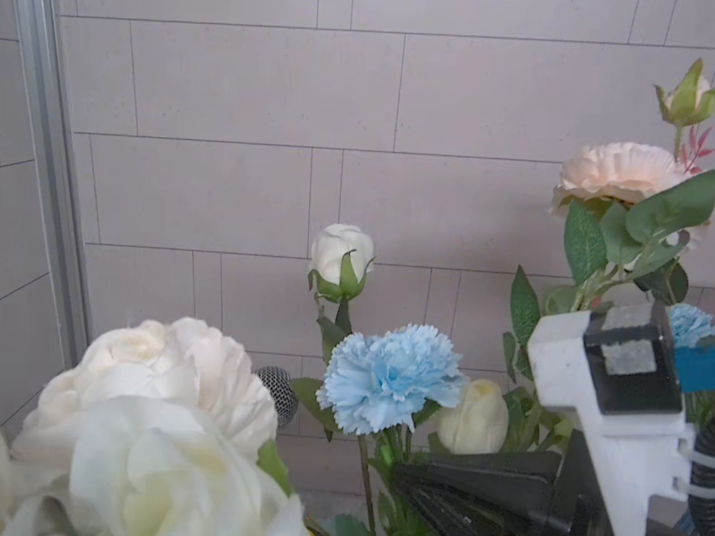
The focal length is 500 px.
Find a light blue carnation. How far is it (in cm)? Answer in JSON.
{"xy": [393, 370], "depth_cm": 24.5}
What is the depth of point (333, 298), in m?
0.398
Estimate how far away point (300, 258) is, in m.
0.636
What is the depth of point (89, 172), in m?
0.608
